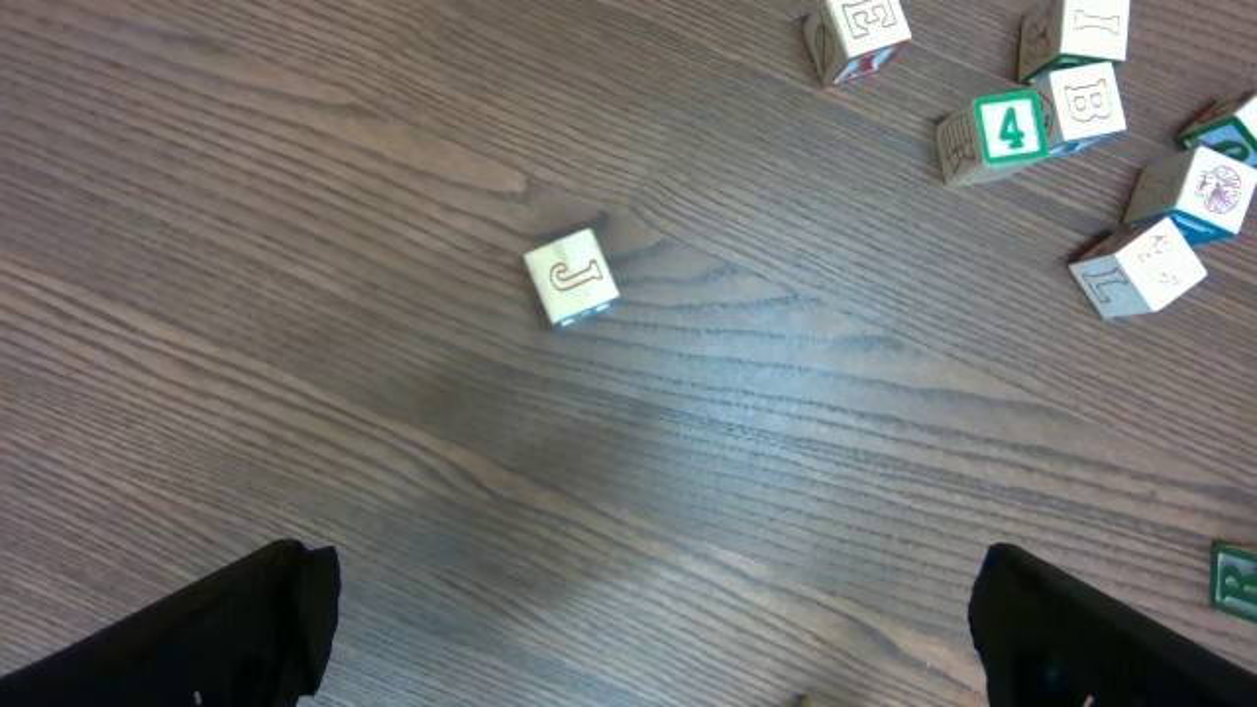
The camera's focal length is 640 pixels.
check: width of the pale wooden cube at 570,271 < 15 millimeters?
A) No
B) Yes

A)

